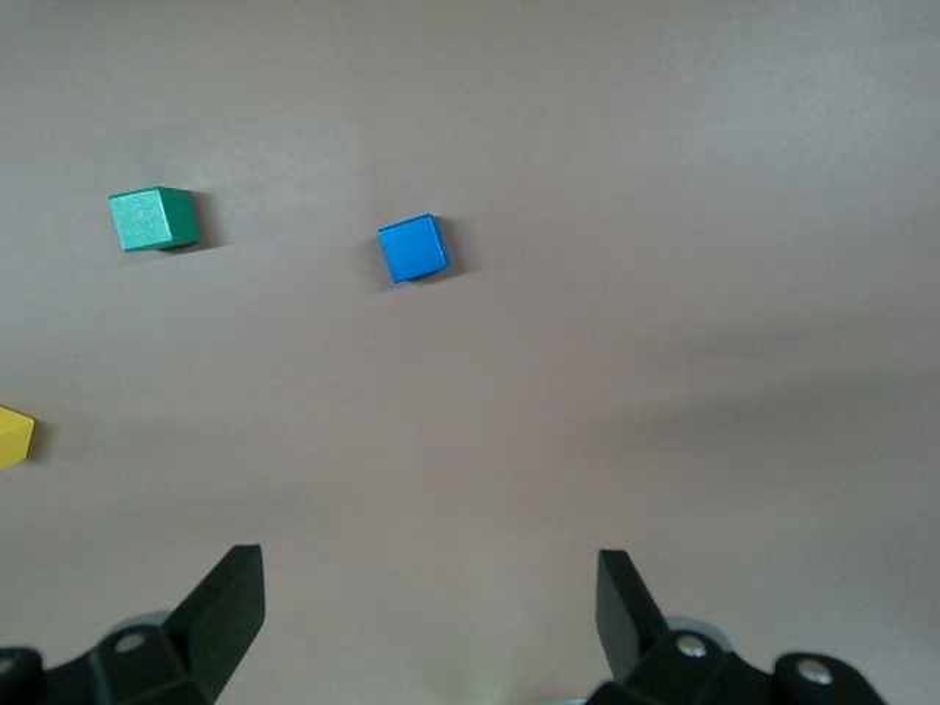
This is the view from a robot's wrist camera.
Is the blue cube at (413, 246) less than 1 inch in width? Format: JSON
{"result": false}

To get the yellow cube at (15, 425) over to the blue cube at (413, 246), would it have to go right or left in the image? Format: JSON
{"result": "right"}

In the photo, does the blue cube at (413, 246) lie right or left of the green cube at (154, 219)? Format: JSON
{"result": "right"}

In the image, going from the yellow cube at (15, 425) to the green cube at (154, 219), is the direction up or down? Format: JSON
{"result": "up"}

